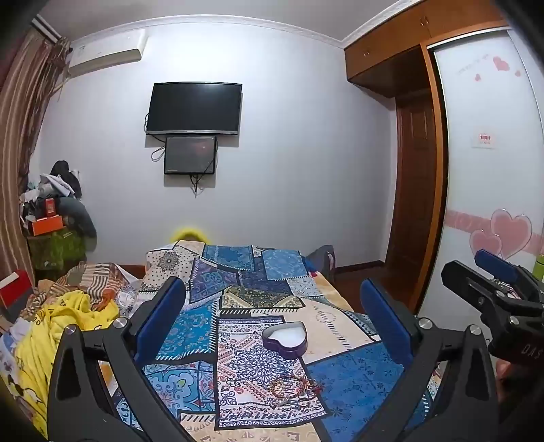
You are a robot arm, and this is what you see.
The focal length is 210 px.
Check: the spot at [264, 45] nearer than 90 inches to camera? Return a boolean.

True

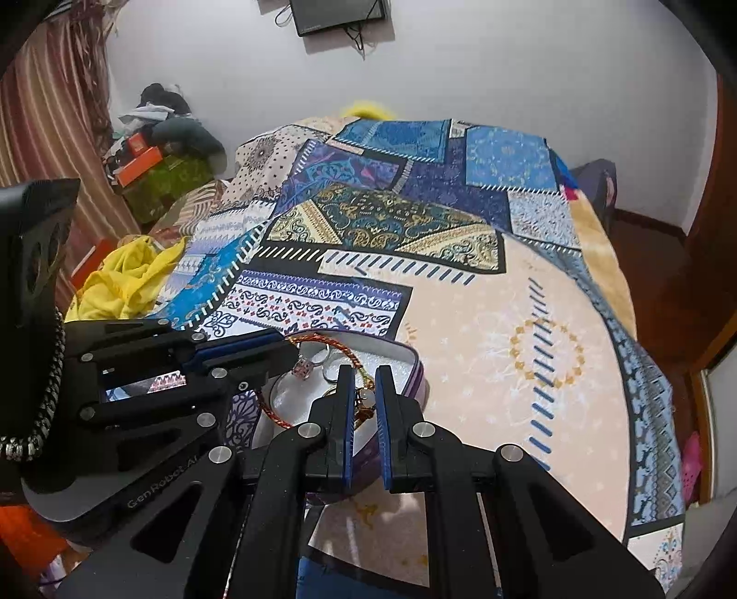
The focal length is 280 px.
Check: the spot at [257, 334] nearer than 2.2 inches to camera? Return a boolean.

False

